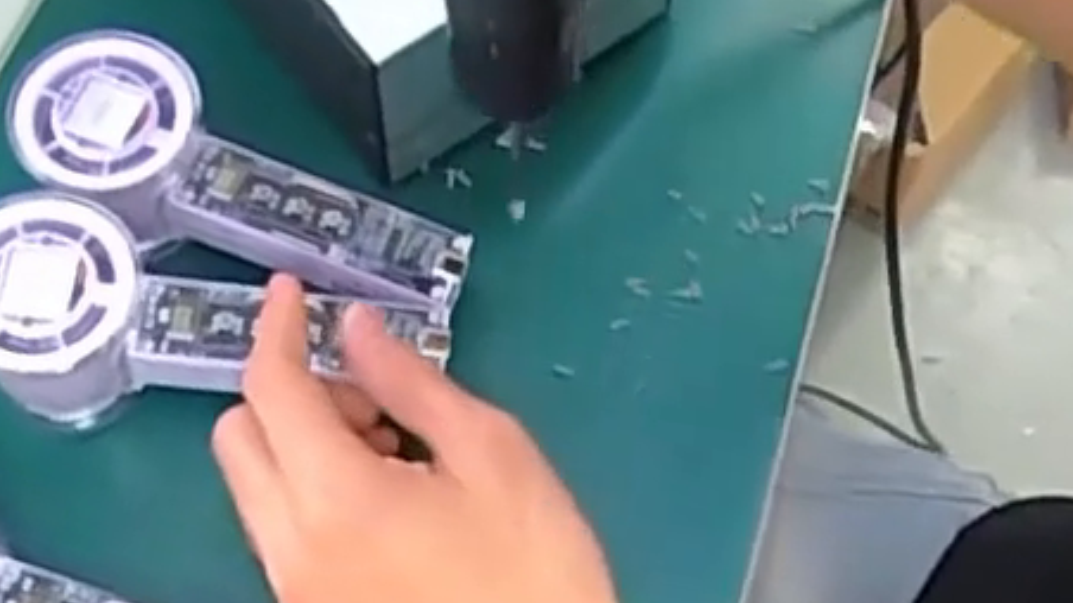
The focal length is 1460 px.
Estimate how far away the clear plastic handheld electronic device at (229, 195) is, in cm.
46.2
